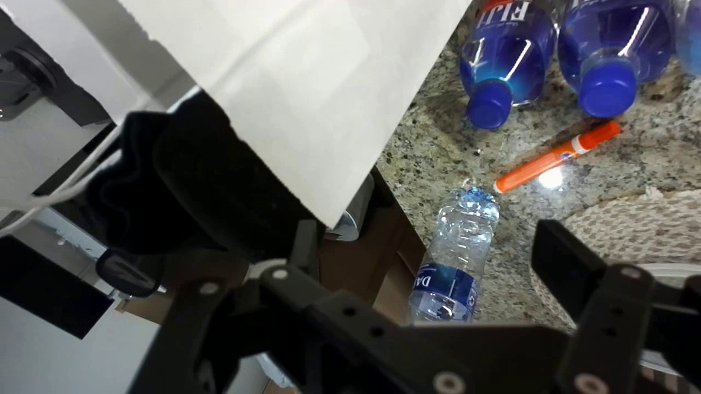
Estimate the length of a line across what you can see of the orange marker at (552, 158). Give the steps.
Physical size ~ 12.6 cm
Endpoints: (494, 188), (618, 125)
Size in the image = sqrt((618 - 494)**2 + (188 - 125)**2) = 139 px
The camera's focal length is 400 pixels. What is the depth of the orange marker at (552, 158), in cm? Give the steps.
Depth = focal length * physical size / size in the image = 400 * 12.6 / 139 = 36.3 cm
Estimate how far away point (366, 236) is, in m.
2.156
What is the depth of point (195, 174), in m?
0.138
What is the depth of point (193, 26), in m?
0.134
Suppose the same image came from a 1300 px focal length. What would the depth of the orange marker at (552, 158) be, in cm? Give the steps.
Depth = focal length * physical size / size in the image = 1300 * 12.6 / 139 = 117.8 cm
